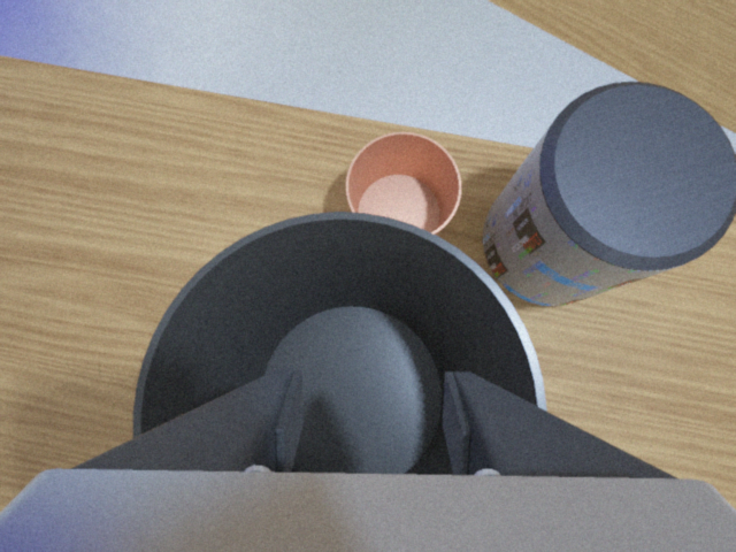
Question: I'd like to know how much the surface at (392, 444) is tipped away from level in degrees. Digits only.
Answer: 0

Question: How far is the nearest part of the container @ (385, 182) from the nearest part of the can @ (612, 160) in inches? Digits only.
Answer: 0.8

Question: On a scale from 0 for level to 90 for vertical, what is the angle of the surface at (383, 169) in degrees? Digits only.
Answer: 85

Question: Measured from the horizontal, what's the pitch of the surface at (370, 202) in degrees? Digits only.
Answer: 0

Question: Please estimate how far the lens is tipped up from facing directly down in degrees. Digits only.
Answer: 10

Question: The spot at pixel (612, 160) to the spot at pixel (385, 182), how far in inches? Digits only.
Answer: 5.4

